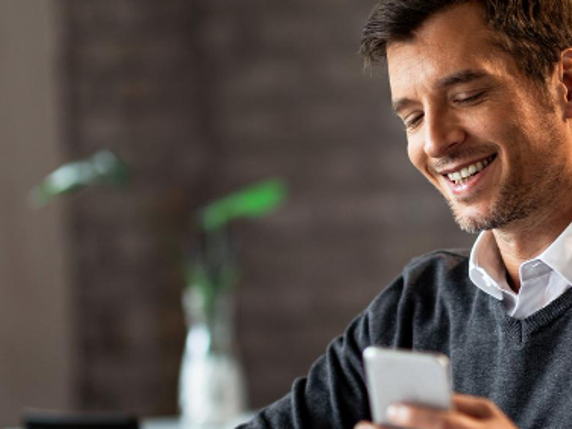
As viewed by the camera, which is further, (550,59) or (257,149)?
(257,149)

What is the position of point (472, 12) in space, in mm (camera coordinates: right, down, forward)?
(221, -240, 2022)

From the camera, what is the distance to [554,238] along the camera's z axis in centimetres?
203

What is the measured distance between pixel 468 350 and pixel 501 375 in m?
0.07

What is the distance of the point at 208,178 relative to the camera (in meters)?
4.74

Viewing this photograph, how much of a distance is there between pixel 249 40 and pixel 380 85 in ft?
1.27

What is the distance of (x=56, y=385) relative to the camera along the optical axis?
14.2ft

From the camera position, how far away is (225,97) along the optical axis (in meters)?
4.72

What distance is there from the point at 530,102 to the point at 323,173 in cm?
261

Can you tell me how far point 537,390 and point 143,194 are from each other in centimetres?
274

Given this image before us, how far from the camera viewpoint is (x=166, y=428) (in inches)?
150

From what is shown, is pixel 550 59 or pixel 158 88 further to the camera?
pixel 158 88

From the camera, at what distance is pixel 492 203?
78.8 inches

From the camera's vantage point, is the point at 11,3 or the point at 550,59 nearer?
the point at 550,59

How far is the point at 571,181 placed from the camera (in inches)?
80.3

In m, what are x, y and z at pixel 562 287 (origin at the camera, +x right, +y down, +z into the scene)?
(0.32, 0.08, 1.95)

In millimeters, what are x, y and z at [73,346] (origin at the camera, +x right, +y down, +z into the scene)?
(-538, 336, 4408)

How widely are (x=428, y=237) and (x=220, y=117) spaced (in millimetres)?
672

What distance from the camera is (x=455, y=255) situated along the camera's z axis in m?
2.15

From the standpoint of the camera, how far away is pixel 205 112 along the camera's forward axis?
15.6 feet

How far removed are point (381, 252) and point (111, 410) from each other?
823 millimetres
